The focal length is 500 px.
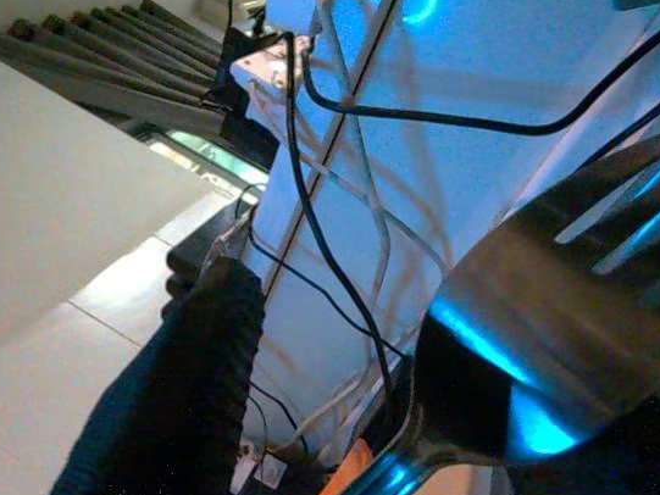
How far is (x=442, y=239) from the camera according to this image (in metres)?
0.430

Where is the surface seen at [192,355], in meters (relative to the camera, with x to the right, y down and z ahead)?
(-0.021, 0.017, 0.075)

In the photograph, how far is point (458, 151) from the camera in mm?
385

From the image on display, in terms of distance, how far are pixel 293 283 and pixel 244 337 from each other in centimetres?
42.7

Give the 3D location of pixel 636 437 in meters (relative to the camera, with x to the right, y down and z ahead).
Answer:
(0.041, 0.025, 0.065)

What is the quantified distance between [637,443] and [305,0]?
1.094 ft

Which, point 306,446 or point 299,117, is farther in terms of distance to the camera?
point 306,446

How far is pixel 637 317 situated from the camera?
0.236 ft

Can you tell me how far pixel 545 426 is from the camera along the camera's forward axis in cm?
7.3

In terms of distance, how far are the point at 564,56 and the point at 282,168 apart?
235 mm

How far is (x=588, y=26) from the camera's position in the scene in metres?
0.303

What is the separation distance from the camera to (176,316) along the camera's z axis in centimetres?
8.3

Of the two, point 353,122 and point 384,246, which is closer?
point 353,122

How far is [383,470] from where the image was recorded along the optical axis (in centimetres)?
8.4

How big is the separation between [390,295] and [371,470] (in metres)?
0.399

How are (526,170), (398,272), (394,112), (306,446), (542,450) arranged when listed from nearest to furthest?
1. (542,450)
2. (394,112)
3. (526,170)
4. (398,272)
5. (306,446)

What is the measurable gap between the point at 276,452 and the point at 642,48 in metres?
0.617

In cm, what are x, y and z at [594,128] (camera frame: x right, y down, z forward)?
(17.5, -7.9, 32.0)

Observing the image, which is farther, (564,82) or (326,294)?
(326,294)

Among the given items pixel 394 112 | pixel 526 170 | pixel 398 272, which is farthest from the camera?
pixel 398 272

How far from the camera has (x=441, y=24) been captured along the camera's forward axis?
340 mm

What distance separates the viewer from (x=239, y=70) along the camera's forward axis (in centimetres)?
40.7
